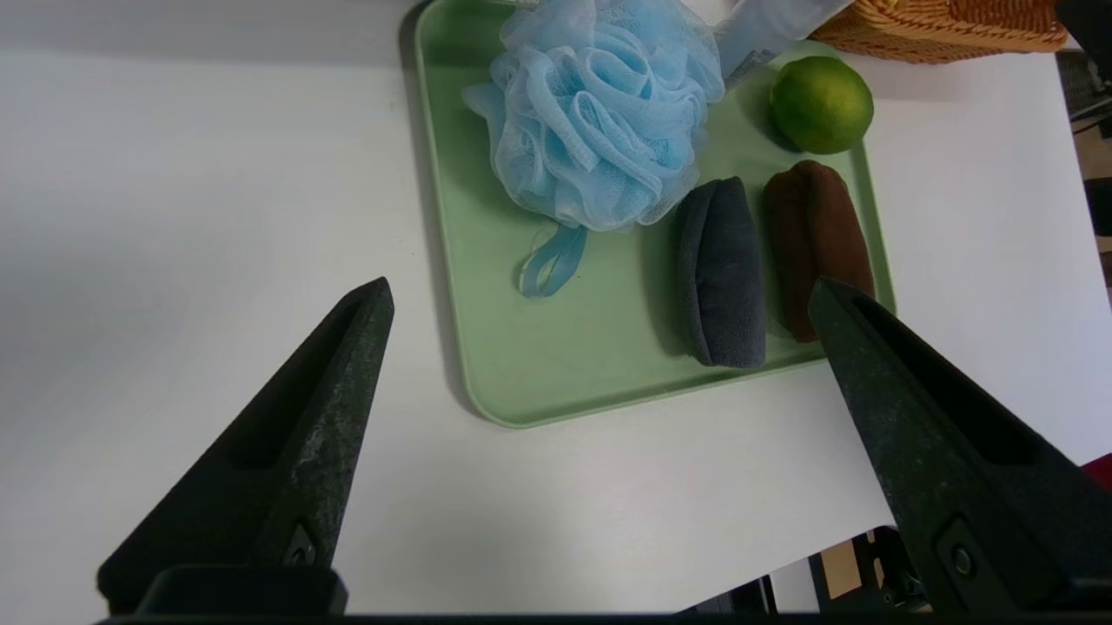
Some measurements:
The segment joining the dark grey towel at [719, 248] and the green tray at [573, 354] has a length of 4.5 inches.
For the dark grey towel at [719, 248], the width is 2.0 inches.
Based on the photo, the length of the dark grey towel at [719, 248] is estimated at 4.7 inches.
